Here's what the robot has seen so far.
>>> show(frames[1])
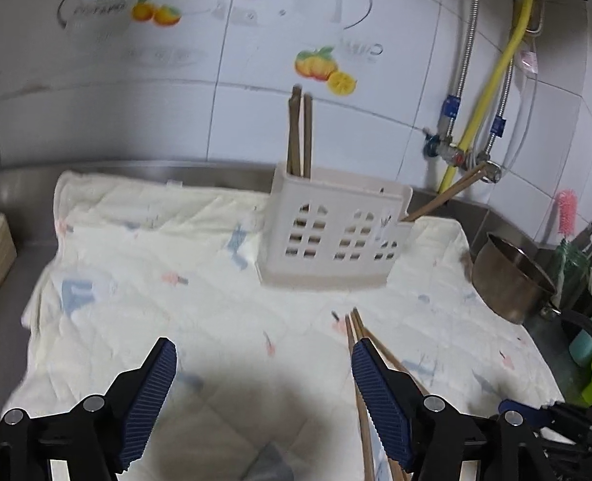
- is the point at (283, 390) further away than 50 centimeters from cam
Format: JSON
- {"result": false}
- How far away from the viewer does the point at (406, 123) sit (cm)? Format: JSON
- {"result_cm": 46.8}
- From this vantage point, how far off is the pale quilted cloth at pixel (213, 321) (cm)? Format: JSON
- {"result_cm": 29.6}
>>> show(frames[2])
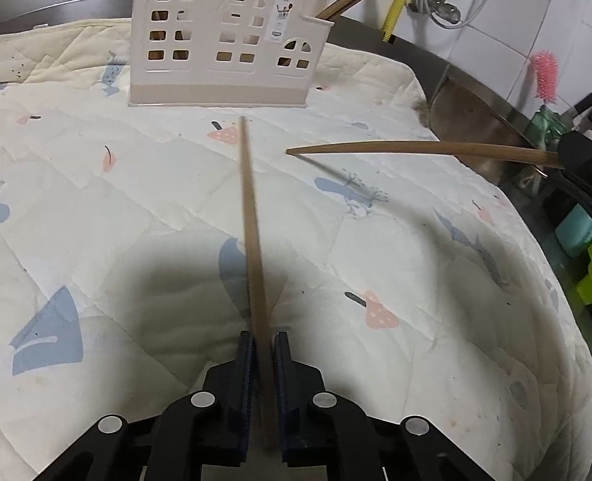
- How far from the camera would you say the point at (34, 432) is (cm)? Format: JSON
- {"result_cm": 6.4}
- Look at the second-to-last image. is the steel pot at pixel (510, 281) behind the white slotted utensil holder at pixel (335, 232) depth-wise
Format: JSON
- {"result": true}
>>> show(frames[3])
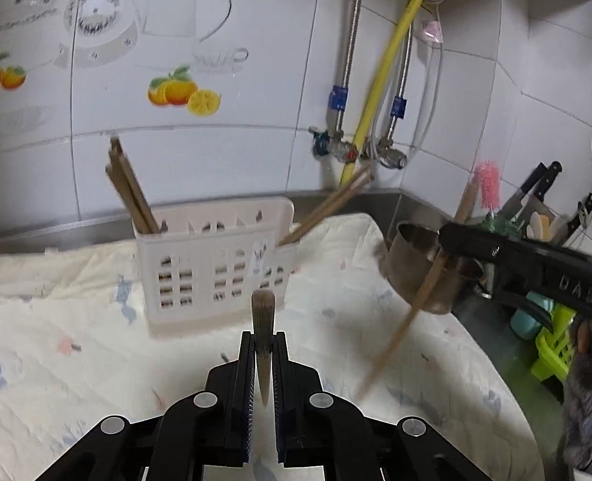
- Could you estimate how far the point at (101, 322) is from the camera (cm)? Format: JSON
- {"result_cm": 31.5}
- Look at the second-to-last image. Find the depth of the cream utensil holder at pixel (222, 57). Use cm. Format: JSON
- {"result_cm": 23.4}
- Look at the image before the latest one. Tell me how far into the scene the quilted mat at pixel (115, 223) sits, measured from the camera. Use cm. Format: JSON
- {"result_cm": 14.5}
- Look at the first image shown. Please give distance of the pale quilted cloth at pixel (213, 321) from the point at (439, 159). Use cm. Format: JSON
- {"result_cm": 50.3}
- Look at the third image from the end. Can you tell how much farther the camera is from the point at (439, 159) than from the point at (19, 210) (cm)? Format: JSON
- {"result_cm": 23.8}
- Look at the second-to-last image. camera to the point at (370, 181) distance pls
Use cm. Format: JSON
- {"result_cm": 24.2}
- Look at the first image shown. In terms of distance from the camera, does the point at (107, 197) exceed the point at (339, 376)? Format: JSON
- {"result": true}
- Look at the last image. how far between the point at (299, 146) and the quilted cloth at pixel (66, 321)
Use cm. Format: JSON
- {"result_cm": 44.0}
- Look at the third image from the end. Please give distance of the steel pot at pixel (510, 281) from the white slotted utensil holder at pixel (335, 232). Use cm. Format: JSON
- {"result_cm": 33.3}
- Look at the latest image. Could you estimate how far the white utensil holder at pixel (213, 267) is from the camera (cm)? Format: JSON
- {"result_cm": 31.2}
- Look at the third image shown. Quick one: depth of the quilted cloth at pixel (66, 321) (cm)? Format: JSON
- {"result_cm": 29.3}
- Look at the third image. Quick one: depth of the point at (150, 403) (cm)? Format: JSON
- {"result_cm": 24.6}
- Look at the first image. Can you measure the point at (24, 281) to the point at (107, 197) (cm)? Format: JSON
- {"result_cm": 16.1}
